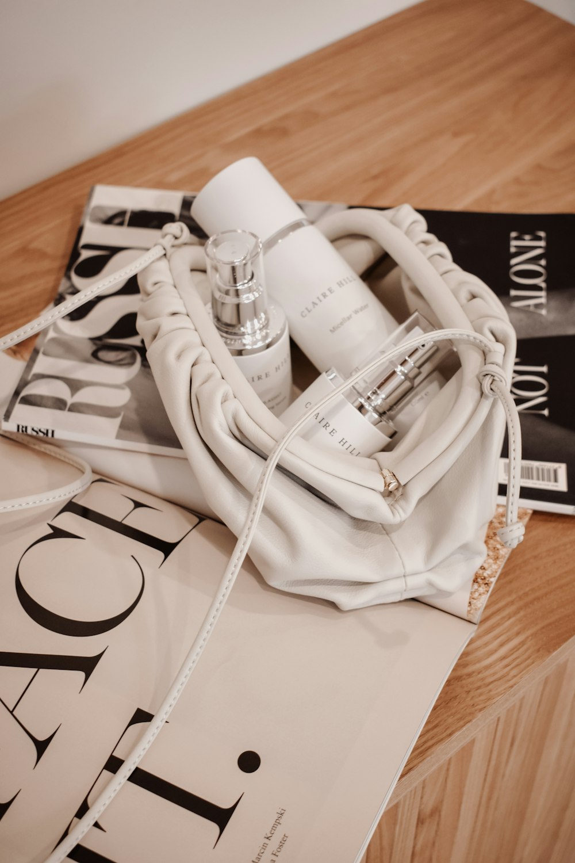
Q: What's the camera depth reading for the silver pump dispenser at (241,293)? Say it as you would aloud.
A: forty-six centimetres
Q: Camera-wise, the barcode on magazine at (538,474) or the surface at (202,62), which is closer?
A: the barcode on magazine at (538,474)
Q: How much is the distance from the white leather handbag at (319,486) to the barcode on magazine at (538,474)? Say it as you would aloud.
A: sixteen centimetres
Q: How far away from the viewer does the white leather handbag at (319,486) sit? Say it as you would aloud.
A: forty-three centimetres
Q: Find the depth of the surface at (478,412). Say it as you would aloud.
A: forty-four centimetres
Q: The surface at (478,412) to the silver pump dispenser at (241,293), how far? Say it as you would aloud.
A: thirteen centimetres
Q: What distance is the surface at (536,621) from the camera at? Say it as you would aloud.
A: forty-eight centimetres
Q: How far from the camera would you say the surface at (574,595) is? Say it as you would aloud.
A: forty-nine centimetres
